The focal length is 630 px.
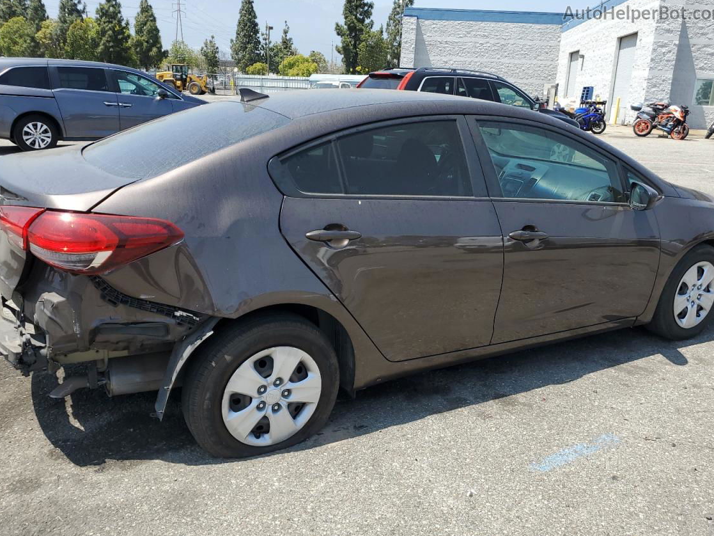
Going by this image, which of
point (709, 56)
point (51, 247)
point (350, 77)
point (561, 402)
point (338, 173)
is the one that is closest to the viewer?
point (51, 247)

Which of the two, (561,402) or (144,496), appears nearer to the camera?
(144,496)

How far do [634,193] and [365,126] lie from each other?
182 centimetres

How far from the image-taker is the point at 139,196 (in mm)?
2512

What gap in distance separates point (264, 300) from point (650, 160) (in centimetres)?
1509

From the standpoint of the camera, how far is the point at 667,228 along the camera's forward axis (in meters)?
3.93

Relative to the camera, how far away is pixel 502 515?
254 cm

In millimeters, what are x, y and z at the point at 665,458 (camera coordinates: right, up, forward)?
(1451, -898, 2948)

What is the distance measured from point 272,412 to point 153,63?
265ft

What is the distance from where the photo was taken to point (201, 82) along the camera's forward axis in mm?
47061

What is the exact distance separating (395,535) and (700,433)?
1770 mm

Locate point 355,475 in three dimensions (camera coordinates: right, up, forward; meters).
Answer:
(-0.01, -0.91, 2.76)

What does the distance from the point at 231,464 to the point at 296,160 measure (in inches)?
54.4

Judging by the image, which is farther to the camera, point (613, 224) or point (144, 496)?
point (613, 224)

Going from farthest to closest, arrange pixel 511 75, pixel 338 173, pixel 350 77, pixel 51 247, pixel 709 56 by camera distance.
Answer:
1. pixel 511 75
2. pixel 350 77
3. pixel 709 56
4. pixel 338 173
5. pixel 51 247

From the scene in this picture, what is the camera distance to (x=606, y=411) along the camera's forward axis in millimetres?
3373

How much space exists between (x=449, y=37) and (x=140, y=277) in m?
44.8

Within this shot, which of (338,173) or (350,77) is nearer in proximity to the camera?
(338,173)

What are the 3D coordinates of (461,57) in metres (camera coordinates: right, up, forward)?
(7.36, 14.73, 44.06)

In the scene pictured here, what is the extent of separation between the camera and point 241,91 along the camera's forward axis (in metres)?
3.54

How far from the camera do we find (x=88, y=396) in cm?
330

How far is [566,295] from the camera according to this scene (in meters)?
3.58

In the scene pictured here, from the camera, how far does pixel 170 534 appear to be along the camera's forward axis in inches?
92.8
